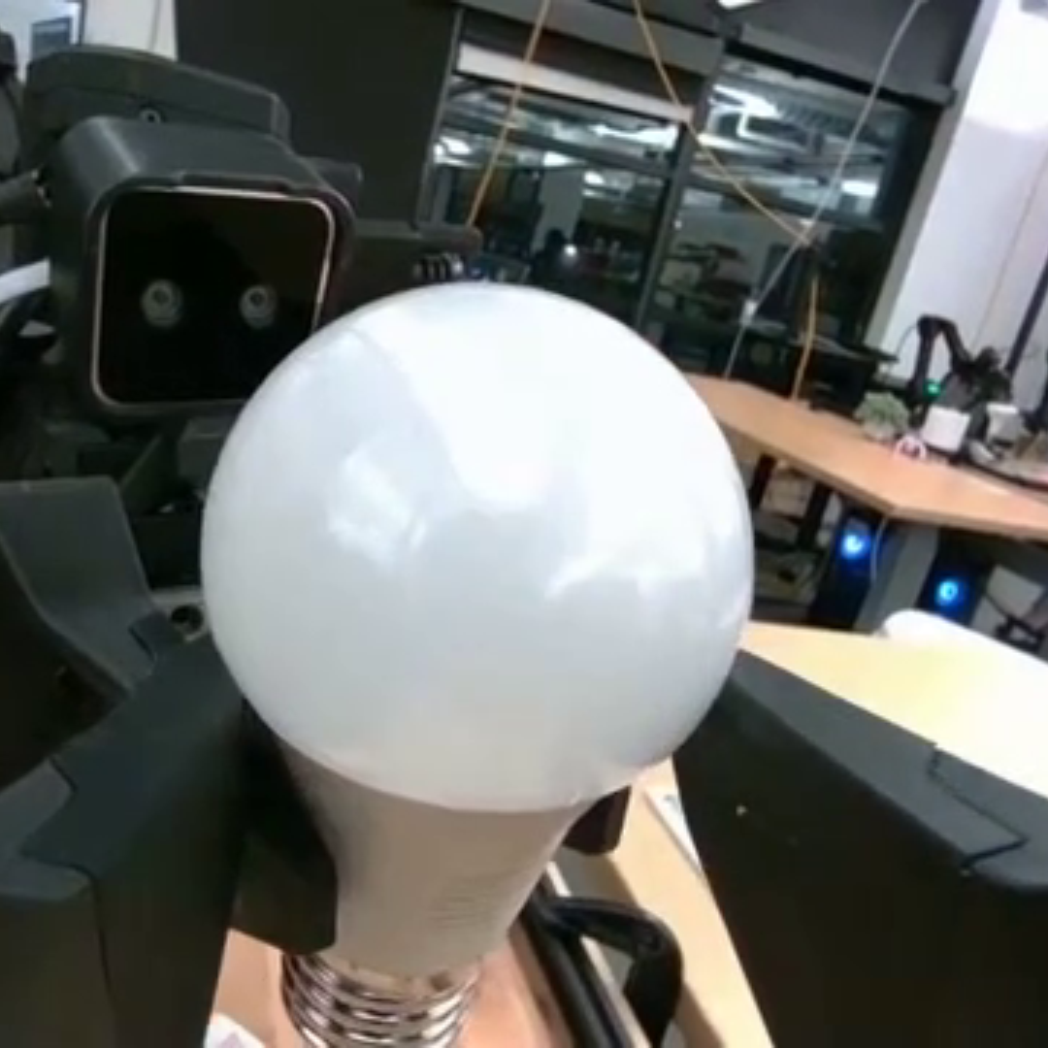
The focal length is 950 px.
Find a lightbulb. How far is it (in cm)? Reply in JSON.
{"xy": [478, 537], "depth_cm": 7.4}
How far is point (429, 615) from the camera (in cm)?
7.4
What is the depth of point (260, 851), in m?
0.10
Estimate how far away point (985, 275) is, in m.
4.24
